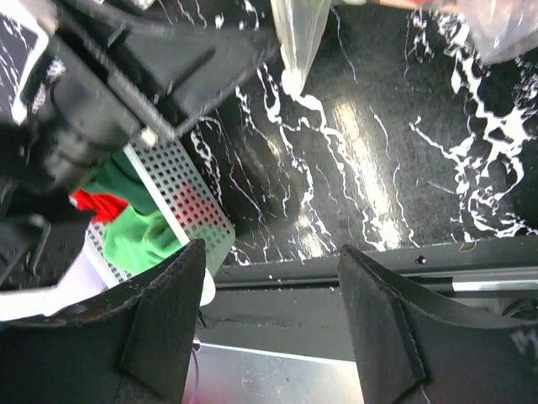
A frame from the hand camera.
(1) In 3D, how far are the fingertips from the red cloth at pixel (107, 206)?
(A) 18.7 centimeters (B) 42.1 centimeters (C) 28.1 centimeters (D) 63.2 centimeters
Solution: B
